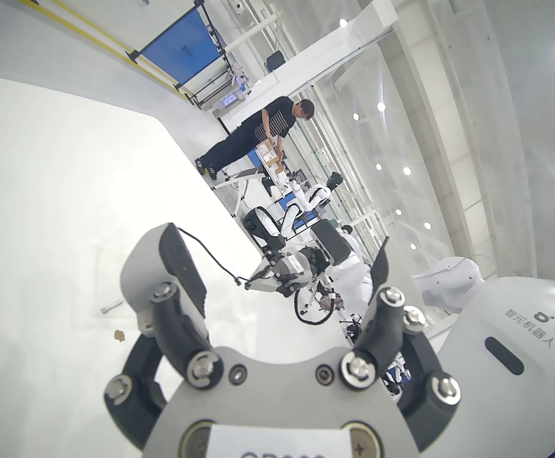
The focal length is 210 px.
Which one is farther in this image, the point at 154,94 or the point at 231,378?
the point at 154,94

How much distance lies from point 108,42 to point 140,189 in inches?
111.20

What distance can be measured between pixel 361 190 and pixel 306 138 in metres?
2.015

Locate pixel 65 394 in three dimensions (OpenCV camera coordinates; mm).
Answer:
(-182, 138, 154)

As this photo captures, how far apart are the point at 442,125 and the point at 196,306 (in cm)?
464.7

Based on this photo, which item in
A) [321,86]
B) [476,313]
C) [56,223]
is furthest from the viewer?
[321,86]

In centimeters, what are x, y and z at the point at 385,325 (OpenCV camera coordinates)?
(3.6, 3.4, 7.2)

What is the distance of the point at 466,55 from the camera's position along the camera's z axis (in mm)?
2581

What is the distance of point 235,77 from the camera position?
4.053 m

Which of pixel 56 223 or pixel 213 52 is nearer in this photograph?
pixel 56 223

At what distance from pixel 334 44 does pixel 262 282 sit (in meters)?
4.846

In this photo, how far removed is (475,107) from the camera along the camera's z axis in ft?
9.558

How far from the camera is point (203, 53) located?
3036 millimetres

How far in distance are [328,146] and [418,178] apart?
2.262m

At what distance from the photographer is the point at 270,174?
2.396m

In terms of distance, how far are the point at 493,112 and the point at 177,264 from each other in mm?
4367

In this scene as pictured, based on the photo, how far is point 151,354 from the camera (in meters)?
0.077

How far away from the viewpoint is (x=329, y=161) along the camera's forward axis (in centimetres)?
551.4

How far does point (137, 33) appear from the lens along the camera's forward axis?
2.071 m

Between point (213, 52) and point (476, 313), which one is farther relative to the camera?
point (213, 52)

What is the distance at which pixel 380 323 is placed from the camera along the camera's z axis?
73mm

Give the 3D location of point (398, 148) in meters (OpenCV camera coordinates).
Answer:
(2.592, -1.794, 4.565)

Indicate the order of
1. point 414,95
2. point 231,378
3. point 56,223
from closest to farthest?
1. point 231,378
2. point 56,223
3. point 414,95
